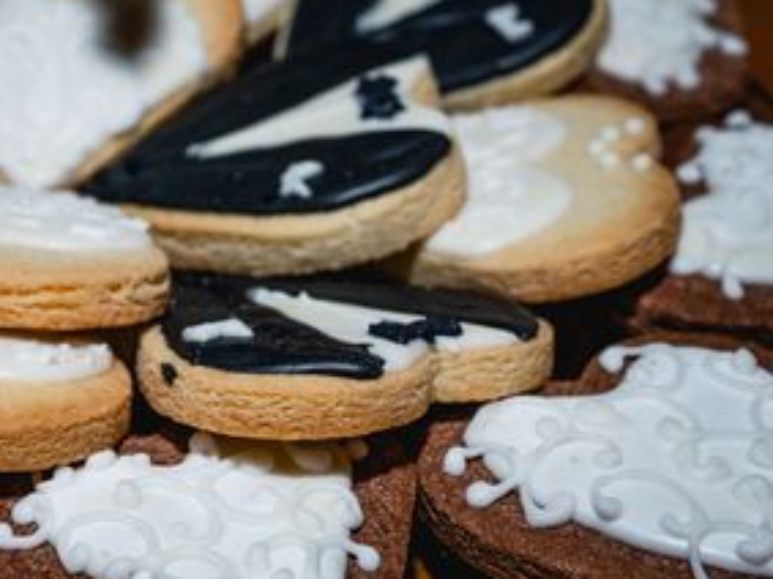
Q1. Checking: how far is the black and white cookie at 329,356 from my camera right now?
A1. 14.9 in

